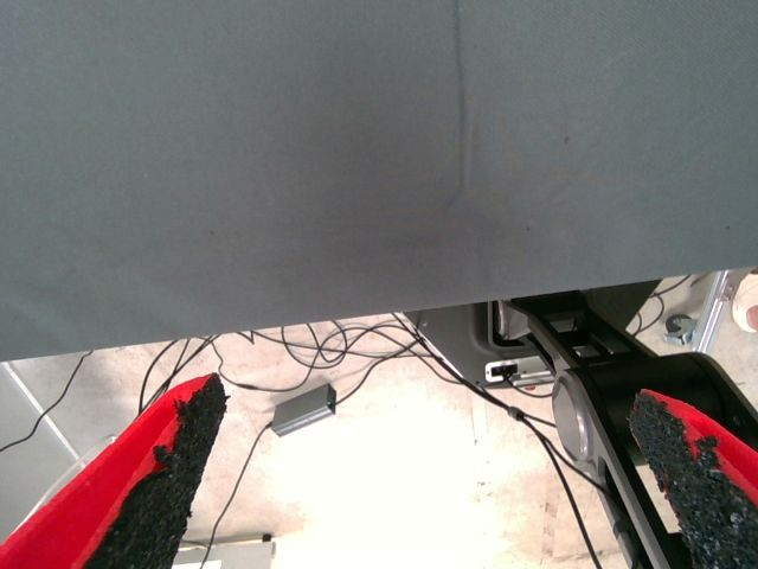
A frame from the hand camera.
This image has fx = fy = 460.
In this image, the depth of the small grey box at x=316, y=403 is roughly 138.5 cm.
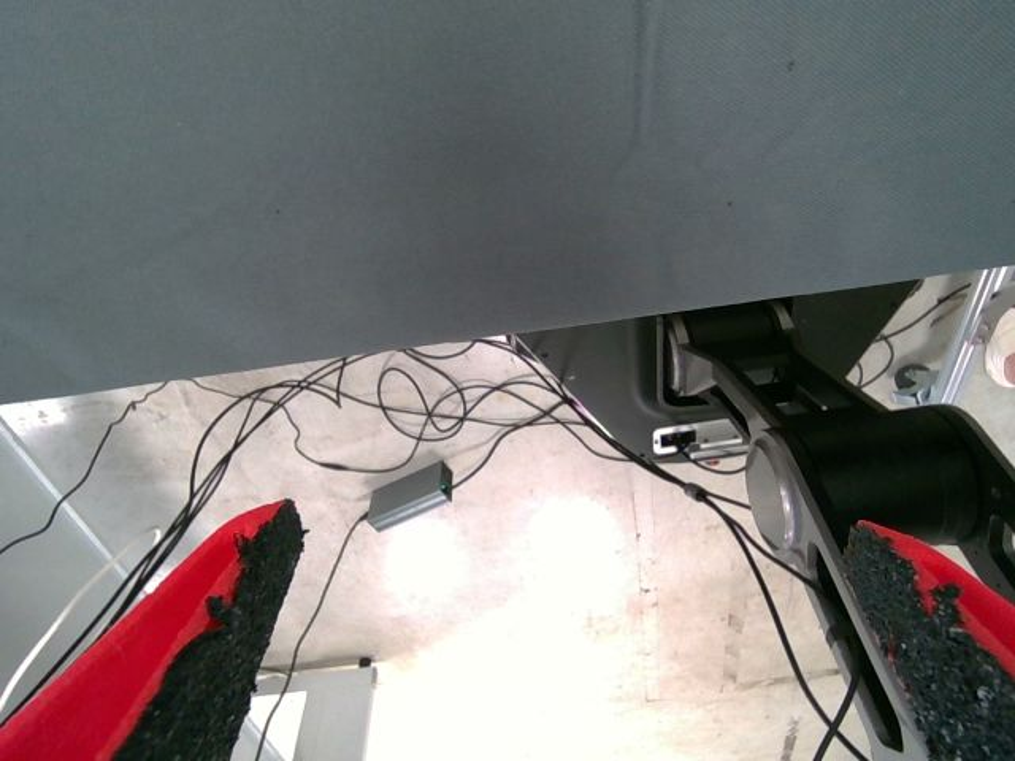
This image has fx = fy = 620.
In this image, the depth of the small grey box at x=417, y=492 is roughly 139.1 cm.
